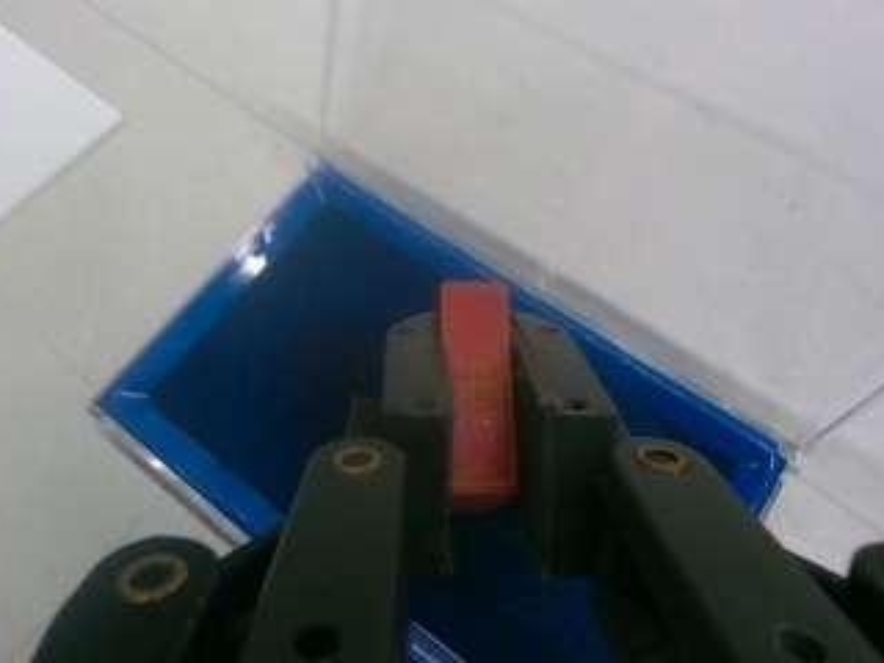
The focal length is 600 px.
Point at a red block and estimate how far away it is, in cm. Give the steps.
Position in the image: (473, 302)
Endpoints: (473, 282), (482, 508)
Size in pixels = √((482 - 473)² + (508 - 282)²) = 226 px
Physical size ≈ 3.9 cm
Depth = focal length × physical size / size in pixels = 600 × 3.9 / 226 = 10.4 cm
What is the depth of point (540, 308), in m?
0.142
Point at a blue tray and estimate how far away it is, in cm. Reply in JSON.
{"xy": [230, 396], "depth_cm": 13.7}
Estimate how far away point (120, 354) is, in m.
0.160
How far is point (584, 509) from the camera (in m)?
0.077
